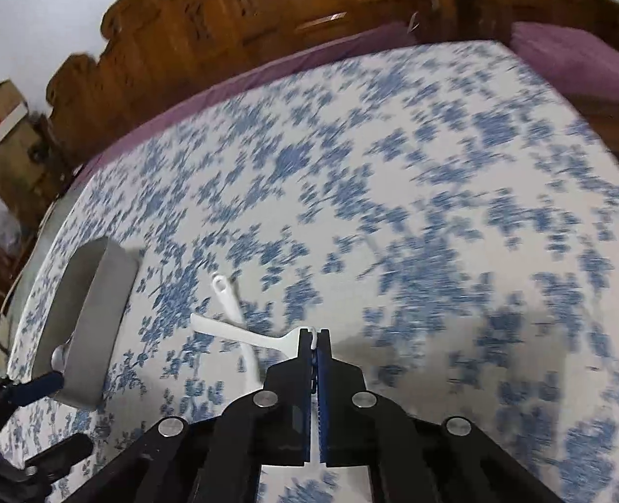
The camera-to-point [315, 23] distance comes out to 891 millimetres.
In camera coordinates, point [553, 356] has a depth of 132 millimetres.
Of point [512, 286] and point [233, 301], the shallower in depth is point [512, 286].
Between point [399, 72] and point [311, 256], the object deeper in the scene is point [399, 72].
